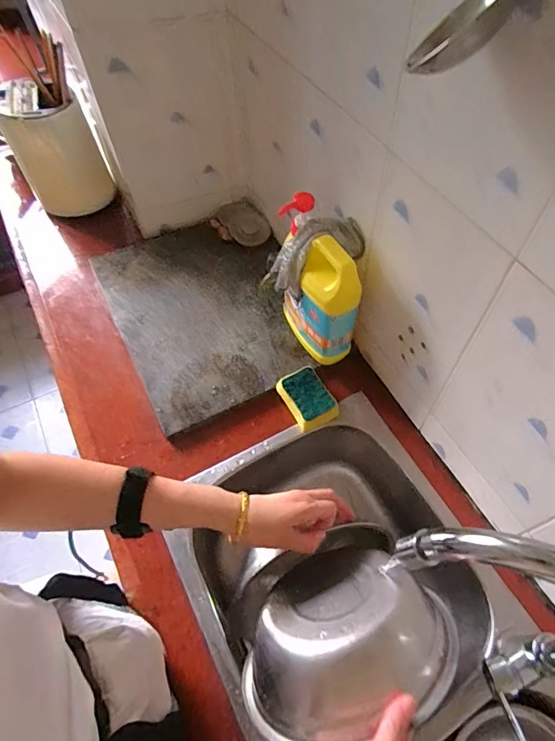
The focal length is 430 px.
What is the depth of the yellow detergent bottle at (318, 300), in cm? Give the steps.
Opposite edges: (335, 239), (311, 357)
Actual size: about 18.2 cm
Apparent size = sqrt((335 - 311)^2 + (357 - 239)^2) = 120 px
Depth = focal length * actual size / apparent size = 430 * 18.2 / 120 = 65.2 cm
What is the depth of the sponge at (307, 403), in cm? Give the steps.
Opposite edges: (292, 373), (325, 425)
Actual size: about 9.8 cm
Apparent size = sqrt((325 - 292)^2 + (425 - 373)^2) = 62 px
Depth = focal length * actual size / apparent size = 430 * 9.8 / 62 = 68.0 cm
